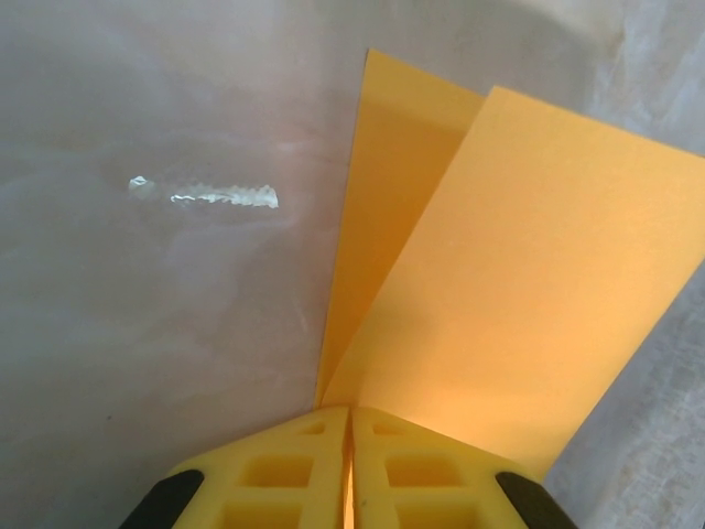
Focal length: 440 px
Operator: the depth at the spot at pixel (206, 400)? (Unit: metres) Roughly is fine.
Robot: 0.07 m
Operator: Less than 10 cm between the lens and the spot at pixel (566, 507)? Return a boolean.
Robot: false
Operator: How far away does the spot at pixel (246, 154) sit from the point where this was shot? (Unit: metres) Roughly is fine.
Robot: 0.07 m
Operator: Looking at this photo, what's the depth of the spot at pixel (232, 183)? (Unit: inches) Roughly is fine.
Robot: 3 in
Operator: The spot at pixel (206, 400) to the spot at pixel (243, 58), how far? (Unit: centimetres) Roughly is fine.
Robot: 5 cm
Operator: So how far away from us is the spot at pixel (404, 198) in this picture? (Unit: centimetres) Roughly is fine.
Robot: 9 cm
